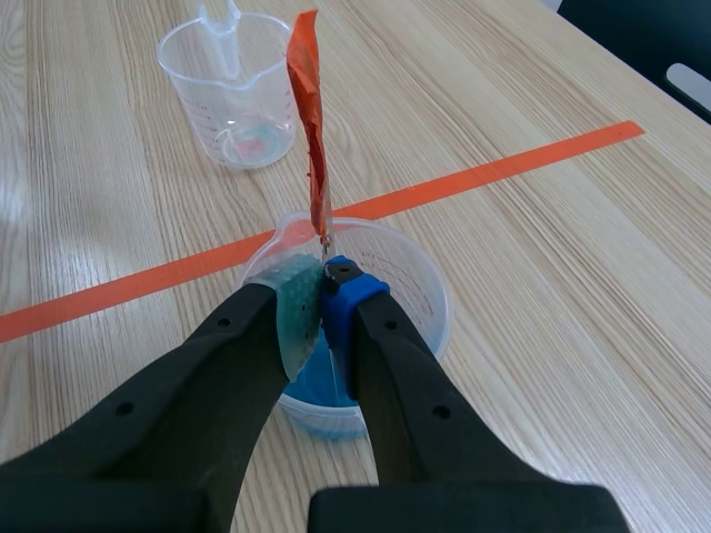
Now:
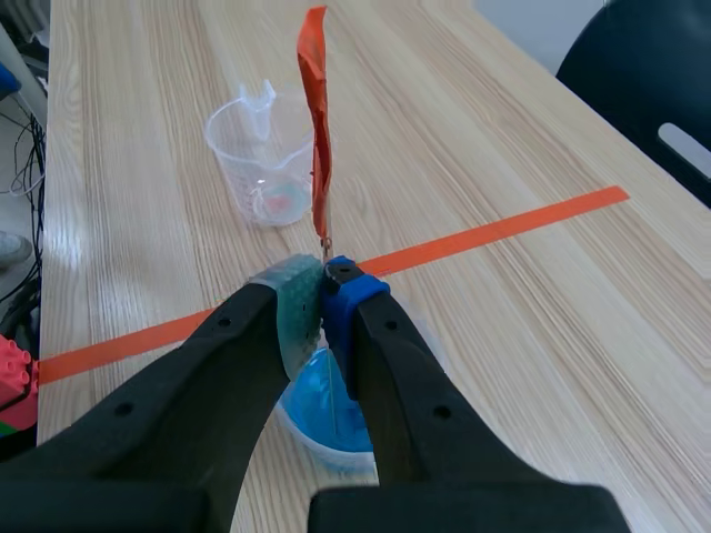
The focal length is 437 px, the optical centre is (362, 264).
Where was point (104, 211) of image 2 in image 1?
[51, 160]
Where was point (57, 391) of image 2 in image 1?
out of view
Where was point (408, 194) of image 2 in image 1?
[398, 134]
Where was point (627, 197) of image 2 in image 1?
[642, 132]
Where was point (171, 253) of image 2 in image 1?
[128, 203]
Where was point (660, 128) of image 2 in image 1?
[669, 69]
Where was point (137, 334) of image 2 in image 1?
[85, 293]
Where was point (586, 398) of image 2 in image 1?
[609, 347]
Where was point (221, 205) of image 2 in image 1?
[186, 151]
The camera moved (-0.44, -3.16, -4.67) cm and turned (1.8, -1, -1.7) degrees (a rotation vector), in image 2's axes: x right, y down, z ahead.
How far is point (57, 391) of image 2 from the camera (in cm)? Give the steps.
In image 1: out of view, so can't triangulate
Depth ≈ 30.6 cm
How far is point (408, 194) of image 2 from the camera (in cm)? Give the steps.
In image 1: (398, 134)
Lens distortion: small
Corrected for the turn = (398, 134) rotated by (-1.8, 1, 1.7) degrees = (409, 150)
Disparity in y = 150 - 194 = -44 px
Pixels from centre = 150 - 264 = -114 px
Depth = (focal length * move down - pixels from centre * move ahead) / disparity = (437 * (-3.16) - (-114) * (-4.67)) / (-44) = (-1380.92 - 532.38) / (-44) = -1913.3 / (-44) = 43.5 cm
